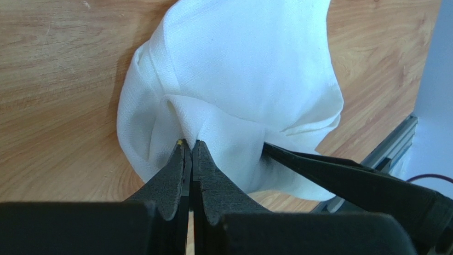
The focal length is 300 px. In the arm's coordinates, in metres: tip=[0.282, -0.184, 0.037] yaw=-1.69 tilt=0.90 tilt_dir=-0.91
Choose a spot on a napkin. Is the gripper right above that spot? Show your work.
Napkin: pixel (241, 59)
Going straight down, the gripper lands at: (155, 131)
Gap right in the image: about 0.070 m
Gap up in the image: about 0.037 m
Image right, in the arm's axes = (cos(yaw), sin(yaw)) = (cos(-1.69), sin(-1.69)) = (-0.119, -0.993)
Image up, in the arm's axes = (-sin(yaw), cos(yaw)) = (0.993, -0.119)
Move = gap right * image right + gap up * image up = 0.070 * (-0.119, -0.993) + 0.037 * (0.993, -0.119) = (0.028, -0.074) m
New position = tip + move = (0.282, -0.184) + (0.028, -0.074) = (0.310, -0.258) m
Length of the move = sqrt(0.028^2 + (-0.074)^2) = 0.079 m
Lined up (within 0.02 m)? 0.079 >= 0.02, so no
